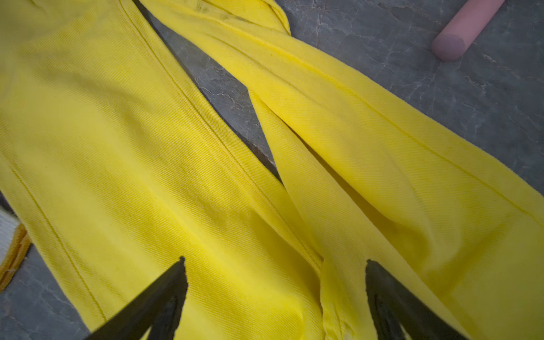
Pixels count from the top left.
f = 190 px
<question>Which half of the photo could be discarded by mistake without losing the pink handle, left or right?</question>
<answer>left</answer>
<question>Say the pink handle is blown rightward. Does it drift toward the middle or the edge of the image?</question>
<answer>the edge</answer>
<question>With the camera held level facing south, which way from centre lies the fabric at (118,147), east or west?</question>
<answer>east</answer>
